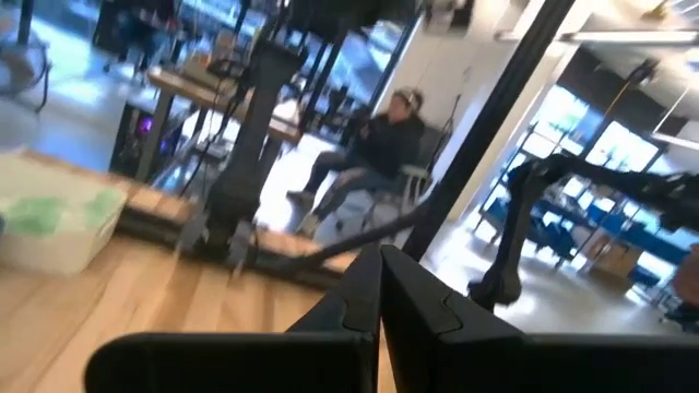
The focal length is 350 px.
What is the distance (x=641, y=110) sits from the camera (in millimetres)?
4530

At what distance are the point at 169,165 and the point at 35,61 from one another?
1.48 meters

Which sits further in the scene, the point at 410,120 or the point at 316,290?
the point at 410,120

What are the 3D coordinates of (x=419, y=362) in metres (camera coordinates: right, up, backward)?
(0.013, -0.032, -0.069)

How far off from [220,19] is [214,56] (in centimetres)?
238.2

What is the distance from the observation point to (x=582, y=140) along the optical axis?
4618 millimetres

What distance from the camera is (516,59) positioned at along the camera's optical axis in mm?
582

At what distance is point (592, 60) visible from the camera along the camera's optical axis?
14.557ft

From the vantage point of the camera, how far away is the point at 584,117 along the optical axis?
4547mm

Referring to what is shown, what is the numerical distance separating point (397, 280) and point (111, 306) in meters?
0.52

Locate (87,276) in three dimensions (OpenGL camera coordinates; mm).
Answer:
(-372, -108, -493)

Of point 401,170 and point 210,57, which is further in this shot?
point 401,170

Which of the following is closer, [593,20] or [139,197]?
[139,197]

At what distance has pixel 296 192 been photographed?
10.049ft

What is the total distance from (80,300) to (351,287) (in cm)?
52.9

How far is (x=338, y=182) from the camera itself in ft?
9.66

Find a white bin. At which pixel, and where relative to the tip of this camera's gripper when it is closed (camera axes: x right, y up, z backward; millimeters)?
(55,213), offset (-440, -1, -397)

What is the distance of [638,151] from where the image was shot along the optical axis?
15.174 ft
